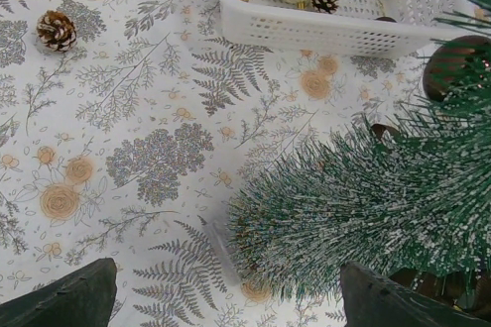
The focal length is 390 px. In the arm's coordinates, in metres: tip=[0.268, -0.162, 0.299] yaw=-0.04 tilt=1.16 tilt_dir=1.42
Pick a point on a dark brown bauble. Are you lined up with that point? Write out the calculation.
Dark brown bauble: pixel (448, 58)
Spot straight below the gripper: (163, 307)
Offset right in the picture ≈ 0.106 m
Offset up in the picture ≈ 0.104 m
Picture right, in the arm's axes = (cos(yaw), sin(yaw)) = (cos(-0.04), sin(-0.04)) = (0.999, -0.040)
Picture up, in the arm's axes = (-sin(yaw), cos(yaw)) = (0.040, 0.999)
Move = offset right · picture right + offset up · picture up = 0.106 · (0.999, -0.040) + 0.104 · (0.040, 0.999) = (0.110, 0.100) m
New position = tip + move = (0.268, -0.162) + (0.110, 0.100) = (0.378, -0.062) m
Length of the move = √(0.110² + 0.100²) = 0.149 m
Lined up (within 0.02 m)? 0.149 ≥ 0.02, so no
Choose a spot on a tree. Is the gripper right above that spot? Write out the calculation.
Tree: pixel (439, 199)
Spot straight below the gripper: (163, 307)
Offset right in the picture ≈ 0.095 m
Offset up in the picture ≈ 0.034 m
Picture right, in the arm's axes = (cos(yaw), sin(yaw)) = (cos(-0.04), sin(-0.04)) = (0.999, -0.040)
Picture up, in the arm's axes = (-sin(yaw), cos(yaw)) = (0.040, 0.999)
Move = offset right · picture right + offset up · picture up = 0.095 · (0.999, -0.040) + 0.034 · (0.040, 0.999) = (0.096, 0.030) m
New position = tip + move = (0.268, -0.162) + (0.096, 0.030) = (0.364, -0.132) m
Length of the move = √(0.096² + 0.030²) = 0.101 m
Lined up (within 0.02 m)? 0.101 ≥ 0.02, so no
